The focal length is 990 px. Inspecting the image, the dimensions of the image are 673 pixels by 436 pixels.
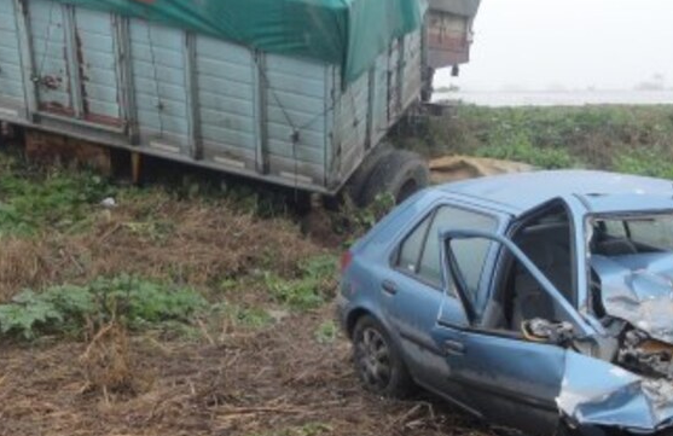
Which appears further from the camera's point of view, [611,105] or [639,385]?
[611,105]

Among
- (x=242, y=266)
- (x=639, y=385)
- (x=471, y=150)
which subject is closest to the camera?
(x=639, y=385)

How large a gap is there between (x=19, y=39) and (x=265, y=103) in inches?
124

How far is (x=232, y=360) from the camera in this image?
6.60m

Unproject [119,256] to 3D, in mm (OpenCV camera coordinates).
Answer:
(-1901, 337, 8632)

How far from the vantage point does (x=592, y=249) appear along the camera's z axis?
4949 millimetres

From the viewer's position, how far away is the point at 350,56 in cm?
919

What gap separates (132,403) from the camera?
566 centimetres

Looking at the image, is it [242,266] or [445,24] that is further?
[445,24]

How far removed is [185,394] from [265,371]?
73cm

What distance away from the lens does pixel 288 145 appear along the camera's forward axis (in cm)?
975

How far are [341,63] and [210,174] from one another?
2.29 meters

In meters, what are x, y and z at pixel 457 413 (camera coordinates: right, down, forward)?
(0.67, 1.09, 5.51)

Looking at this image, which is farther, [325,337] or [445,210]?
[325,337]

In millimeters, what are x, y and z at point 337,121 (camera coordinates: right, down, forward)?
(12, -930, 9458)

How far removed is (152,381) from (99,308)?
53.7 inches

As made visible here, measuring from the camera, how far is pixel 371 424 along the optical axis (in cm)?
529

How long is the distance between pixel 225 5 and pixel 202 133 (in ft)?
4.61

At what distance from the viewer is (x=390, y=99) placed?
11.4 m

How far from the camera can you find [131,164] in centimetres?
1099

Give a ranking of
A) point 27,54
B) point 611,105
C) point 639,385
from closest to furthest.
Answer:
point 639,385 → point 27,54 → point 611,105

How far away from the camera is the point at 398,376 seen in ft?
18.7

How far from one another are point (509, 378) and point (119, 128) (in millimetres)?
6968
